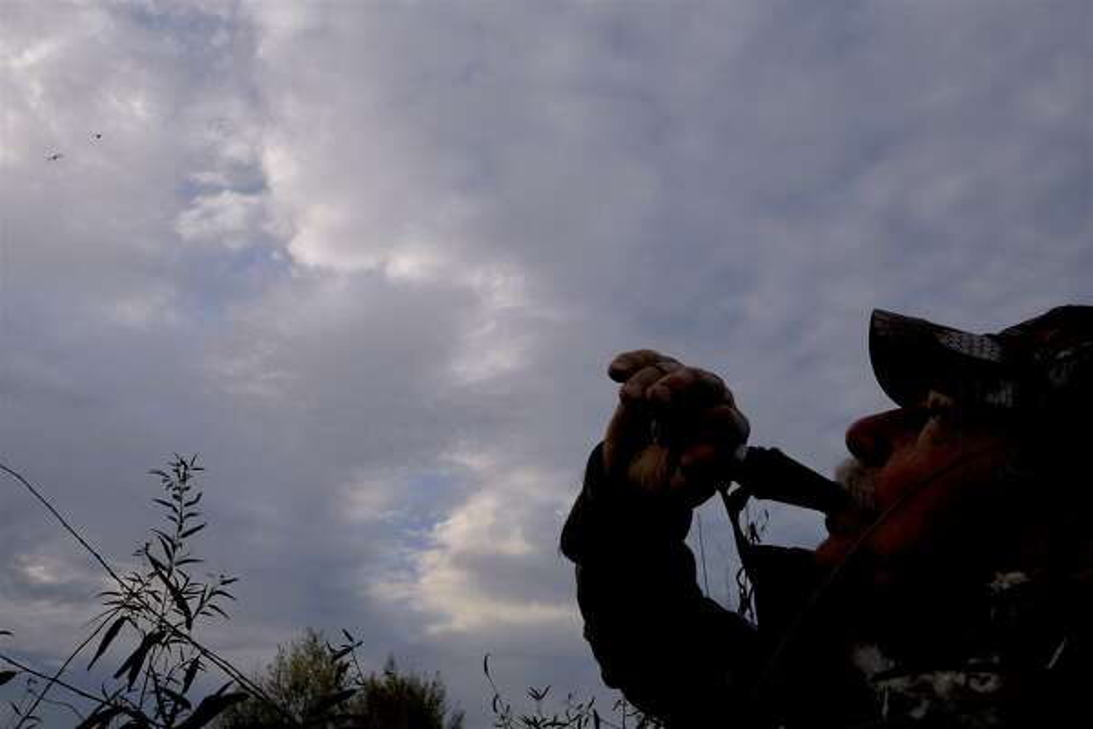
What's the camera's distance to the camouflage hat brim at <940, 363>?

Looks like 78.2 centimetres.

